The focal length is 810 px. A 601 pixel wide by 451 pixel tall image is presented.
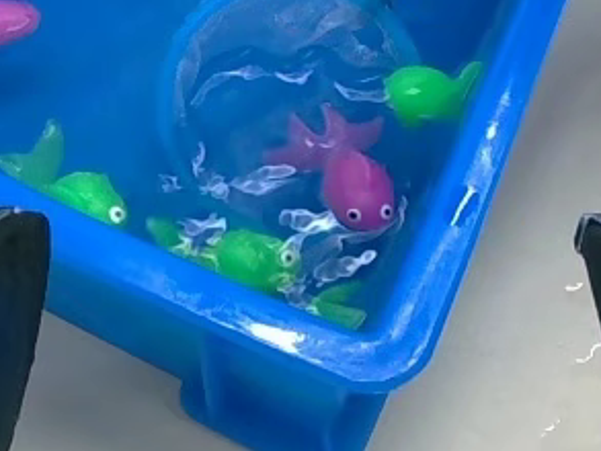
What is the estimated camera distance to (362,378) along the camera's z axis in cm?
13.3

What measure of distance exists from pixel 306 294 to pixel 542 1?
87 mm

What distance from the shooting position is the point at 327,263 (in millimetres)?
200

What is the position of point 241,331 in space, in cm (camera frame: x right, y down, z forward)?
(-1.0, 1.8, 13.5)

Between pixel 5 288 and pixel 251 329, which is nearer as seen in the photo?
pixel 5 288

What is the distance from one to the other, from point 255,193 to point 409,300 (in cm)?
7.5

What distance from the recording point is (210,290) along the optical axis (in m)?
0.139

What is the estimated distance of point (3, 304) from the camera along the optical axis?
0.082m

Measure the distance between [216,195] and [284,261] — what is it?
0.026 metres

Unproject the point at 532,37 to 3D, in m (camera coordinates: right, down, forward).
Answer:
(0.051, -0.041, 0.174)

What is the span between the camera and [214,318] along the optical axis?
136mm

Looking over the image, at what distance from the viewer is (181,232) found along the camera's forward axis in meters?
0.201

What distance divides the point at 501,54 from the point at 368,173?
46 millimetres

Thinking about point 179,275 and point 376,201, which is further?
point 376,201

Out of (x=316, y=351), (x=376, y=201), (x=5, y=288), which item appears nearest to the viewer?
(x=5, y=288)

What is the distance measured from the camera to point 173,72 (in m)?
0.213

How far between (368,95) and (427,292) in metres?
0.092

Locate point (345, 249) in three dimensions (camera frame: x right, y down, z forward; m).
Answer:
(0.011, 0.006, 0.202)

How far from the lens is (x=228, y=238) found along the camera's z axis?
196 mm

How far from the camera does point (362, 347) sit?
0.135 metres

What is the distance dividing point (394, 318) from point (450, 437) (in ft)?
0.258

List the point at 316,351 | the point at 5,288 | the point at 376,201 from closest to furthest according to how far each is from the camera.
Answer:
the point at 5,288 < the point at 316,351 < the point at 376,201
